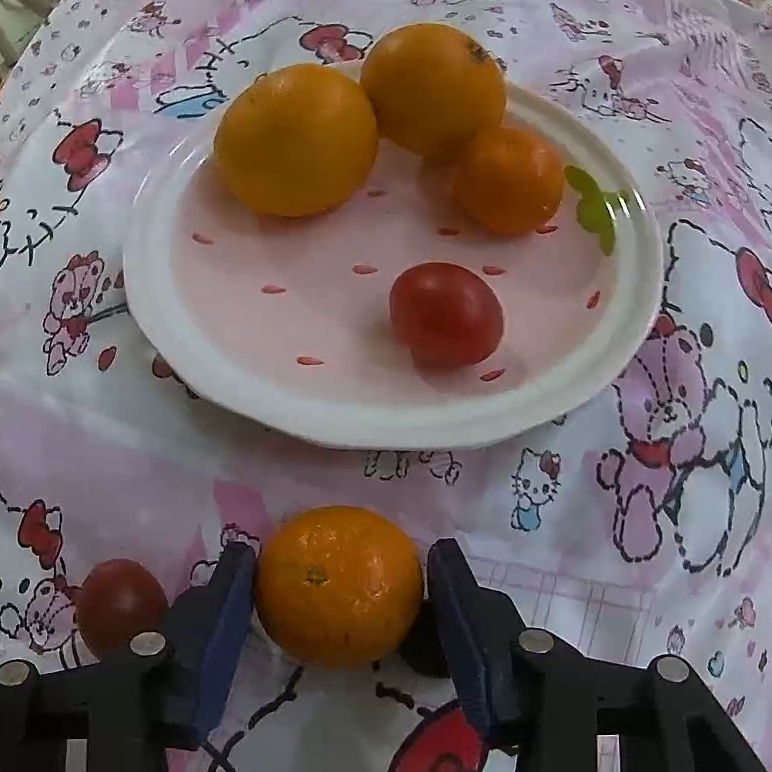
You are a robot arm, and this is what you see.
Operator: Is the smaller orange at <337, 586> farther from the camera than the plate at <265, 312>? Answer farther if so, closer if not.
Robot: Closer.
Operator: As the camera sees it, how much left or right, up or down, and forward or back does the smaller orange at <337, 586> need to travel to get to the red tomato at <444, 312>? [mm]
Robot: 30 millimeters right; 69 millimeters up; 24 millimeters forward.
Operator: Which side of the image would the plate at <265, 312> move toward on its way to the red tomato at <444, 312>, the left or the right?
Robot: Right.
Operator: Looking at this image, is the smaller orange at <337, 586> too wide for a gripper whose fingers open to 97 millimeters? (Y/N)
Robot: N.
